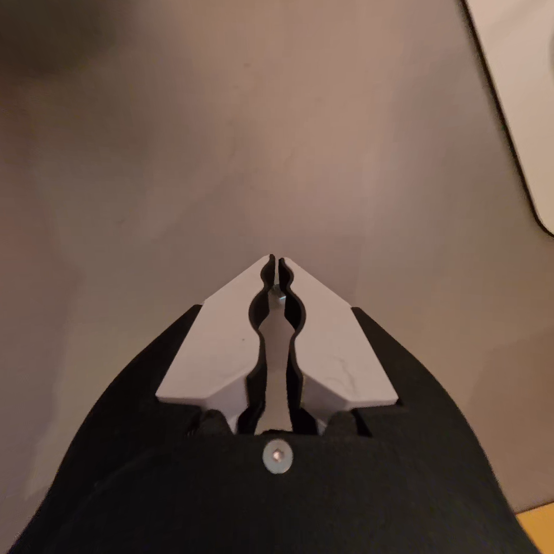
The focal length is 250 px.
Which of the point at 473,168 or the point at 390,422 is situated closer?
the point at 390,422

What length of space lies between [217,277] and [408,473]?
0.150 meters

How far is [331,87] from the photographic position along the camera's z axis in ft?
0.574

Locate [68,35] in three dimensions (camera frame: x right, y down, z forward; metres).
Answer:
(-0.139, -0.160, 0.172)

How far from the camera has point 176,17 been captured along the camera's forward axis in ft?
0.567

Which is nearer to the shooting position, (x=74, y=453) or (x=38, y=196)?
(x=74, y=453)

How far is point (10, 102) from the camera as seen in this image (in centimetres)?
17.2

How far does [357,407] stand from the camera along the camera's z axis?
0.203ft

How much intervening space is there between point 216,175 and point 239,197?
22mm

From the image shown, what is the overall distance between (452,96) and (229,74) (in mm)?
153

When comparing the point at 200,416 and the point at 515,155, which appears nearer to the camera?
the point at 200,416

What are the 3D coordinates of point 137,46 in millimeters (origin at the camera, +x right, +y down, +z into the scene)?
(-93, -154, 173)

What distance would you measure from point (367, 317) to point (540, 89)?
217 millimetres

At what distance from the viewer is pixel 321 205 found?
0.176 m

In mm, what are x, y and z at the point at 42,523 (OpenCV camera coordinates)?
(-41, 43, 43)

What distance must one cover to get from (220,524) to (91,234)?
19.2 centimetres

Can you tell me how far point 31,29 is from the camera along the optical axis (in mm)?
171

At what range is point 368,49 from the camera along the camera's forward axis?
0.175 meters

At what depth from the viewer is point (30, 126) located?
172mm

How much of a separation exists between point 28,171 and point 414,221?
10.49 inches

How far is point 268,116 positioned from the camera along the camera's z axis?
0.573ft
